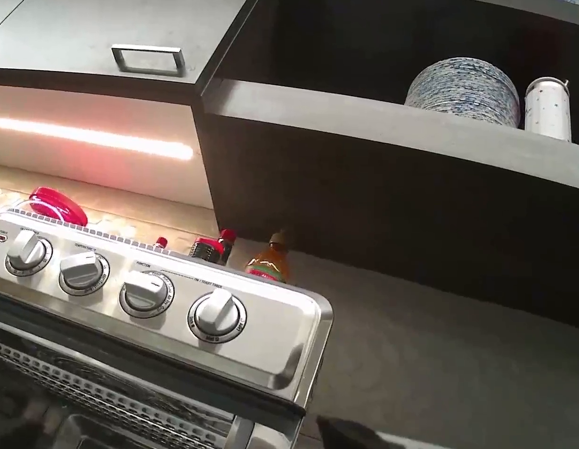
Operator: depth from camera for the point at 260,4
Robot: 78.4 cm
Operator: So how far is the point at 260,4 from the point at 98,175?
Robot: 44.7 cm
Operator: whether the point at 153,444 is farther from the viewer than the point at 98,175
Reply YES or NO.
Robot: NO
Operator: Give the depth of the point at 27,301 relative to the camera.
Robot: 39.5 cm
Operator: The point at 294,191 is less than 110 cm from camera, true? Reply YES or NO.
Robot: YES
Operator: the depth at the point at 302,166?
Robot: 69.1 cm
